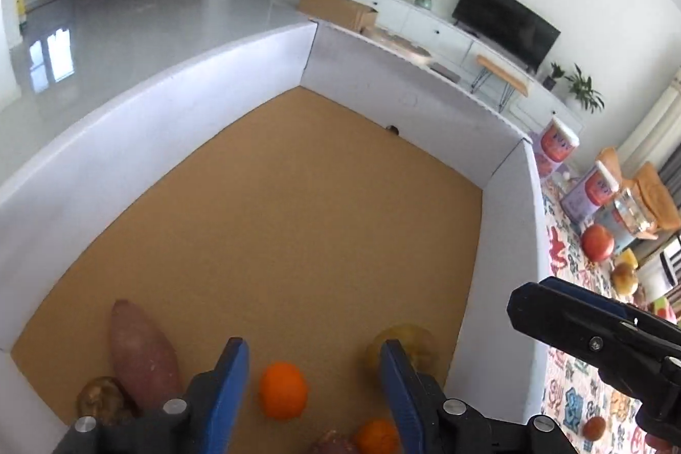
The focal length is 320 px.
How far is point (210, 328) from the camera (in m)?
0.199
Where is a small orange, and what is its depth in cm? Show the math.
Position in the image: (283, 386)
Endpoints: (258, 391), (308, 391)
Size in pixels = 308 - 258 = 50 px
Actual size ≈ 2.8 cm
Depth = focal length × actual size / size in pixels = 320 × 2.8 / 50 = 17.9 cm
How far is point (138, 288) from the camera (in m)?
0.198
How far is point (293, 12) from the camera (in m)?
2.153
